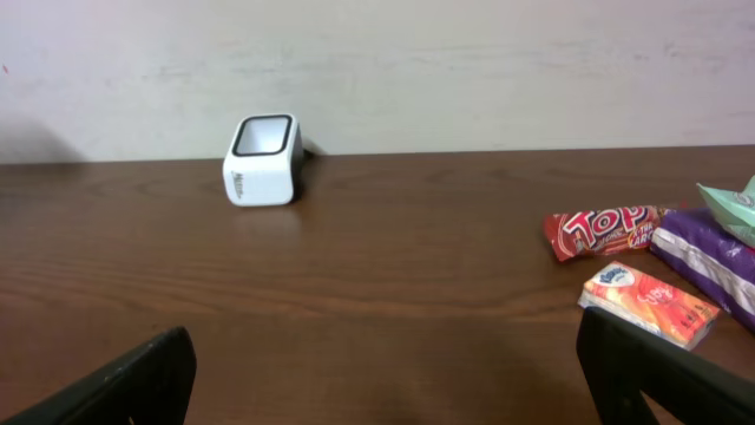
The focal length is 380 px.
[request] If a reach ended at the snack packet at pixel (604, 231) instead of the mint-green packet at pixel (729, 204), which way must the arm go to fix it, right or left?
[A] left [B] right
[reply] [B] right
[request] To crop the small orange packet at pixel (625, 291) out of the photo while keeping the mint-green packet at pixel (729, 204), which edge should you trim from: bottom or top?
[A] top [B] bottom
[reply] [B] bottom
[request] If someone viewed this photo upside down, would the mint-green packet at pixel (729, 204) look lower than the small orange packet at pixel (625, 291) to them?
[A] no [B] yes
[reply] [B] yes
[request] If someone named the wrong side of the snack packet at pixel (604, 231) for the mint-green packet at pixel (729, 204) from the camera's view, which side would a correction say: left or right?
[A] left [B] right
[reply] [B] right
